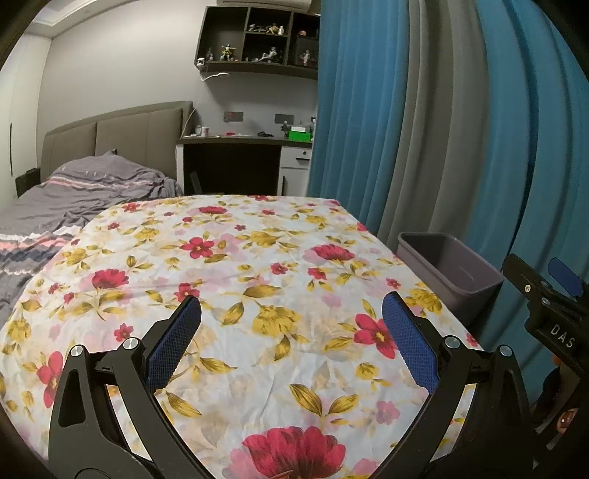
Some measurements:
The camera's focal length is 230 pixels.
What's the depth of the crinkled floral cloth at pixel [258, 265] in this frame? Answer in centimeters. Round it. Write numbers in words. Thirty-nine centimetres
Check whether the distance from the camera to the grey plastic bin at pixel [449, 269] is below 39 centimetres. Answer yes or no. No
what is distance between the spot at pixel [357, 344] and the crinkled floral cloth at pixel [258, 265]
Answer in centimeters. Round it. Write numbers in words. Twenty-one centimetres
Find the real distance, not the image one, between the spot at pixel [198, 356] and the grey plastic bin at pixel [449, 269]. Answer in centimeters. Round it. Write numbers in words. Sixty-three centimetres
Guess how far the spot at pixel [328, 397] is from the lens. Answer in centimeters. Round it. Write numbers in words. Eighteen centimetres
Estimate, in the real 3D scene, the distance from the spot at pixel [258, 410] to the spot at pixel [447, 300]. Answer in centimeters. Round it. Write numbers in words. Thirty-five centimetres
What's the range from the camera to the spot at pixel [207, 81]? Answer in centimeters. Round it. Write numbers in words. One hundred fifty-four centimetres
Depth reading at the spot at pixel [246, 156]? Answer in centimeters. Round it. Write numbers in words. One hundred fifty-six centimetres
